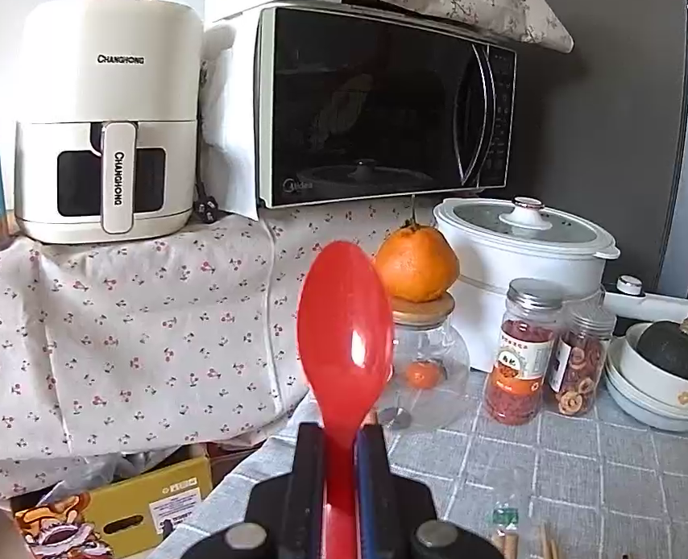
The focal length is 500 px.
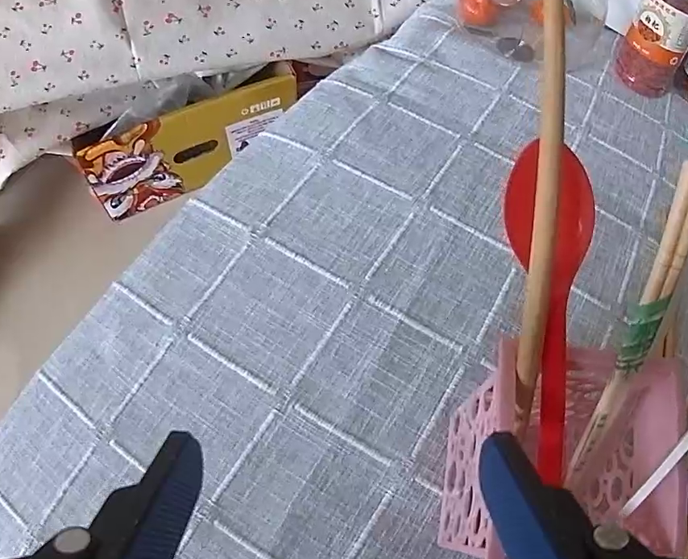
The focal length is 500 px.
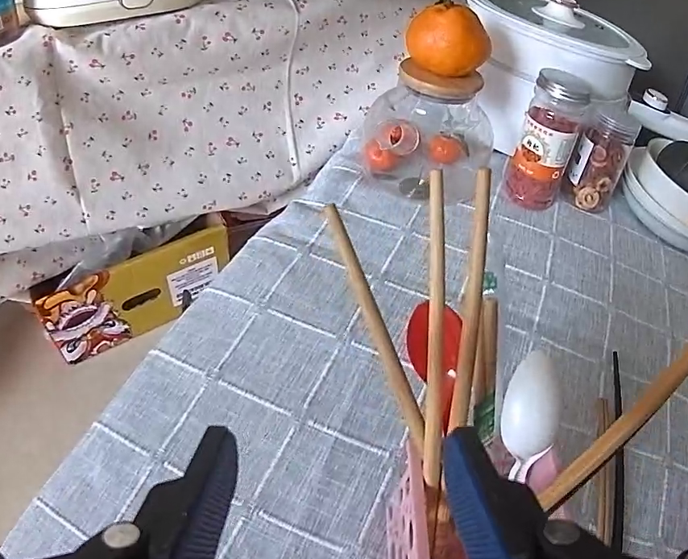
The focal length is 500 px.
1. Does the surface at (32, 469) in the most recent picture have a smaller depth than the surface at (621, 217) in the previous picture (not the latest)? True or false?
false
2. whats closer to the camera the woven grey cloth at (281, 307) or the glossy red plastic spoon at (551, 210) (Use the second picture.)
the glossy red plastic spoon
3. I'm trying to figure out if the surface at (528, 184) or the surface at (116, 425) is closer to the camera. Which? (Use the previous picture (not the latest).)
the surface at (528, 184)
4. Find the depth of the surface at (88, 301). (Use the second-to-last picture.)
55.4 cm
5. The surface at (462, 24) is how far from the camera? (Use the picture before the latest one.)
40.4 cm
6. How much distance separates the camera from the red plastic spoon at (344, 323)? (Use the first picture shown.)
13.7 cm
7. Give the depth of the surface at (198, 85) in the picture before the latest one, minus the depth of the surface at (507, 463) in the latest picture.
32.0 cm
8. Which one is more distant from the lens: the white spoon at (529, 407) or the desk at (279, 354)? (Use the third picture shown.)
the desk
